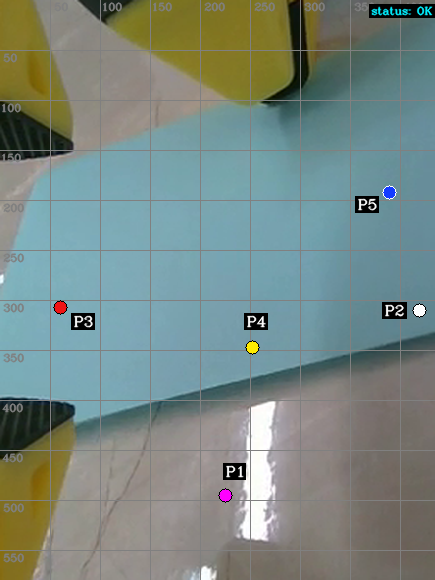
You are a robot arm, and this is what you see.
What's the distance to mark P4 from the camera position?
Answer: Its depth is about 127 mm.
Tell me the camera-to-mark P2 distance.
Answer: The depth is 112 mm.
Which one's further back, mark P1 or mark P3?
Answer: Farther: mark P3
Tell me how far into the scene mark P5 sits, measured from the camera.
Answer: Estimated at 132 mm.
